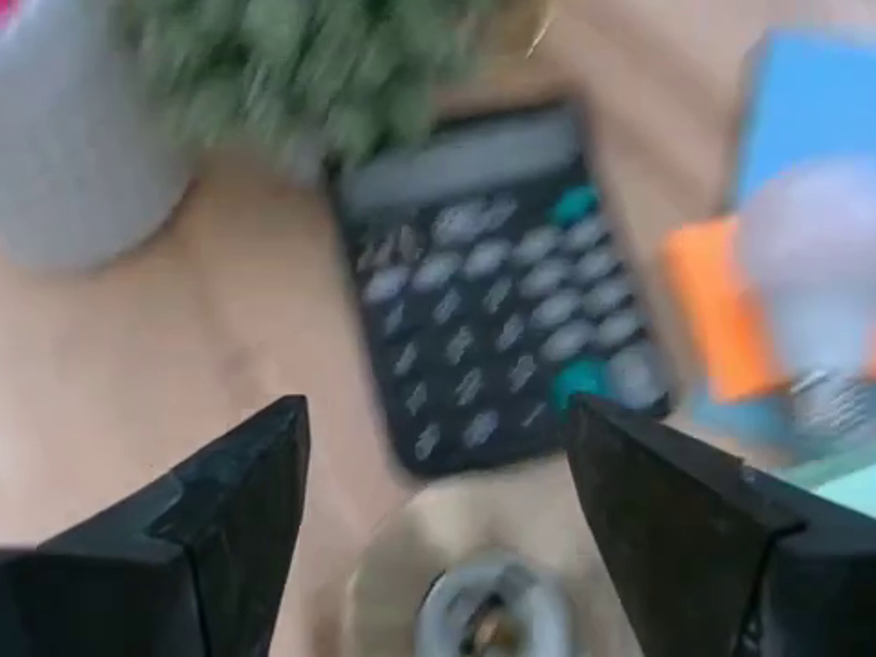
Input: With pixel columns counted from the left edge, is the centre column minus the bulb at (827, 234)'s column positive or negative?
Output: Negative
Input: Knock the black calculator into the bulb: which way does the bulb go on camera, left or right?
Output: Right
